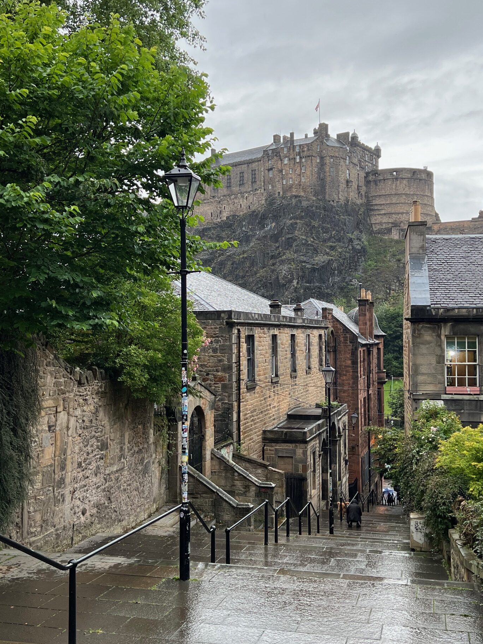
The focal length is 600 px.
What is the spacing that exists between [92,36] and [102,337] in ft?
18.7

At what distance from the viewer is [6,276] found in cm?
866

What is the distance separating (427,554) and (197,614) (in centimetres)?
720

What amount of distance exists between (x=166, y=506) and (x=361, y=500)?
1544 cm

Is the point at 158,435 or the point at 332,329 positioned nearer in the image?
the point at 158,435

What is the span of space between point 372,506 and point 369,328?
59.9ft

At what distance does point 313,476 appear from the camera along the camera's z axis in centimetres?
2320

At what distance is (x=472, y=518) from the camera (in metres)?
9.01

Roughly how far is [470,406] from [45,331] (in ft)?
46.3

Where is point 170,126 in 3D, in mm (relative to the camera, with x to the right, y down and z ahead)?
(-1139, -3127, 9627)

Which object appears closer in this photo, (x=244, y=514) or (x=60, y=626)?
(x=60, y=626)

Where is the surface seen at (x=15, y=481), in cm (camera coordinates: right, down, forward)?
(-329, 233, 881)

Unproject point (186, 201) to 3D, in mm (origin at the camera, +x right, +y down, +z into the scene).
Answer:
(-724, -1591, 7933)

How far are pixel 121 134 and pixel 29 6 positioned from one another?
2109 mm

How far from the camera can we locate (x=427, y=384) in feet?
61.8

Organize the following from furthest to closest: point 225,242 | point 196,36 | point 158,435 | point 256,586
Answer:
1. point 196,36
2. point 158,435
3. point 225,242
4. point 256,586

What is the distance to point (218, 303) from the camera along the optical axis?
21.0m

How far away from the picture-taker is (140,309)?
13.1 meters

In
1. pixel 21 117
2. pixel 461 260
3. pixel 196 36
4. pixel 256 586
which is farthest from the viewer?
pixel 461 260

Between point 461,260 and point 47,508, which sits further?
point 461,260

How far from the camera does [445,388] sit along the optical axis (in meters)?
18.7

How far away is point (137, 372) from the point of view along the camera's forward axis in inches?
457

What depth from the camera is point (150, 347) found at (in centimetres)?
1233
